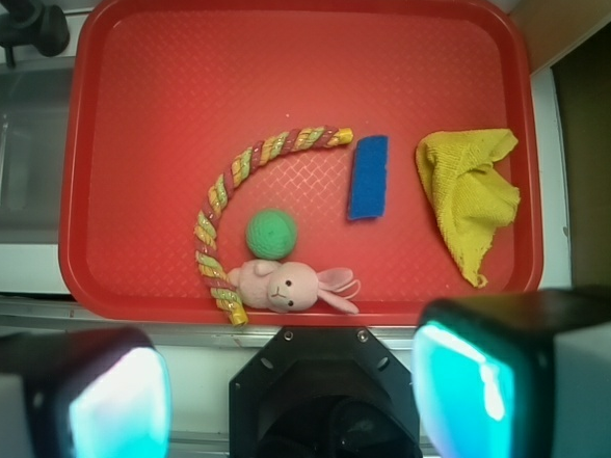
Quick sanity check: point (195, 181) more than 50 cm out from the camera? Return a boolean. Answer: false
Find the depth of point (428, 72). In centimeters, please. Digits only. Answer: 31.0
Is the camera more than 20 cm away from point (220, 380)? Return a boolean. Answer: true
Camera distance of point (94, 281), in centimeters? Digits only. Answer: 27.9
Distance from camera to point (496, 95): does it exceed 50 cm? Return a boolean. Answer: false
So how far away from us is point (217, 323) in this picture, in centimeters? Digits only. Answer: 27.4
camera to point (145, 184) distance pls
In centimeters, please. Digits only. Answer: 29.0
